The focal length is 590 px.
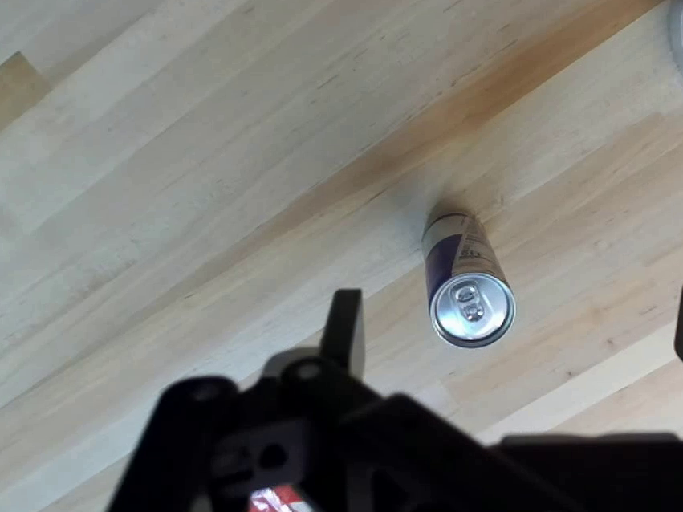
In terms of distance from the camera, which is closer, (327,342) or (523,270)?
(327,342)

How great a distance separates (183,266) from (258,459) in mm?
387

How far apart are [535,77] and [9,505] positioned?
601 millimetres

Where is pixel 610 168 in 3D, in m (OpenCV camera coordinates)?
(0.206, -0.067, 0.430)

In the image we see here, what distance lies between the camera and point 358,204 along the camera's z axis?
457 millimetres

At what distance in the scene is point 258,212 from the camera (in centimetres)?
46.7

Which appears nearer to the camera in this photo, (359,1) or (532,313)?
(359,1)

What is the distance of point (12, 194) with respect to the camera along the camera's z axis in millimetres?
483

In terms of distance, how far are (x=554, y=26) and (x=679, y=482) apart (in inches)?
15.31

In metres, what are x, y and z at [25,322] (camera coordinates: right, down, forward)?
(-0.258, 0.054, 0.520)

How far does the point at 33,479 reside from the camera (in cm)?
57.6

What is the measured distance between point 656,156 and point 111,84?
1.335ft

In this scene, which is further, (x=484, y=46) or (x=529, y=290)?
(x=529, y=290)

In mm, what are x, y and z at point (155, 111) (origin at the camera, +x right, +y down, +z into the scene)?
(-135, -106, 450)

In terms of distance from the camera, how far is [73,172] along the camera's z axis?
0.472 metres

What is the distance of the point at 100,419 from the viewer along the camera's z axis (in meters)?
0.546

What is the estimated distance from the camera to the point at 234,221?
1.547 ft

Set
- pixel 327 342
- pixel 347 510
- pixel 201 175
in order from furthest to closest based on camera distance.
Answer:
1. pixel 201 175
2. pixel 327 342
3. pixel 347 510

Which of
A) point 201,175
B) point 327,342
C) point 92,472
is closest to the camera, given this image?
point 327,342

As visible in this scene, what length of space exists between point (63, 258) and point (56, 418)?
6.01 inches

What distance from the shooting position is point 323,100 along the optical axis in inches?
17.12

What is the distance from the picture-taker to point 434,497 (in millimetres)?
79
